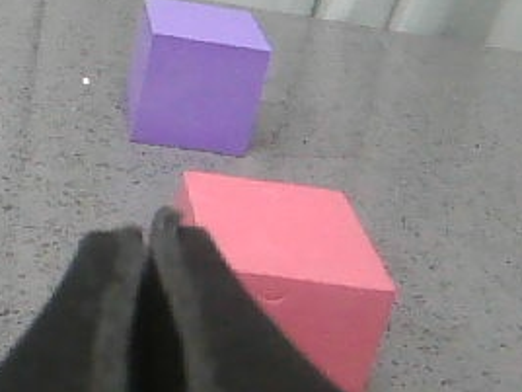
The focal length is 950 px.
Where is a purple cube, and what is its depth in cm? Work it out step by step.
Location: (201, 55)
Edge pixels: (187, 147), (209, 6)
Span in pixels = √((209 − 187)² + (147 − 6)²) = 143 px
True span ≈ 7.7 cm
Depth = focal length × true span / span in pixels = 950 × 7.7 / 143 = 51.2 cm
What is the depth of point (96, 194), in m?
0.428
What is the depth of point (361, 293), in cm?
28.6
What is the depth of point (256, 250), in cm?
29.4
